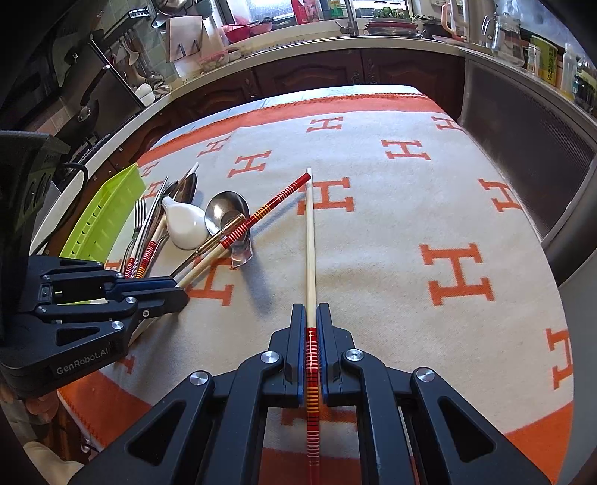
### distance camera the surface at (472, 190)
16.2 cm.

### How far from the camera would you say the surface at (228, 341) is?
13.2 cm.

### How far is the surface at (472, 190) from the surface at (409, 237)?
9.1 cm.

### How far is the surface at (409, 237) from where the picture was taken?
14.9 cm.

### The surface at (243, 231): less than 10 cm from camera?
No.

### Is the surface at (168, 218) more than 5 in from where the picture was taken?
Yes.

